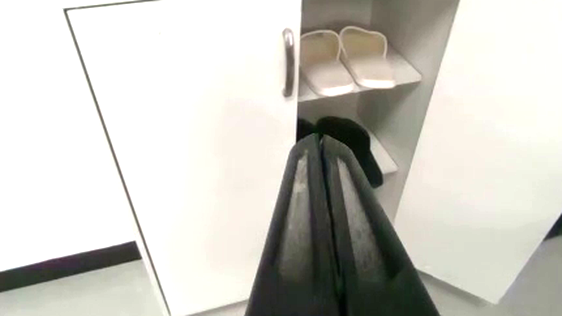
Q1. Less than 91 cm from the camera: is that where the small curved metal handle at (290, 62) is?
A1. Yes

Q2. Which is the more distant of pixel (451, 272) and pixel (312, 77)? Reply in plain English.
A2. Pixel (451, 272).

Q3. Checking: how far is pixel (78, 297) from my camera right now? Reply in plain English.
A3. It's about 101.6 cm away.

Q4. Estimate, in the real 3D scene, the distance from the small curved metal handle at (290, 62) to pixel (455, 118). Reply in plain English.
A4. I'd say 31.5 cm.

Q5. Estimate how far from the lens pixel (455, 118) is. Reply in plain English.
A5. 67.8 cm or so.

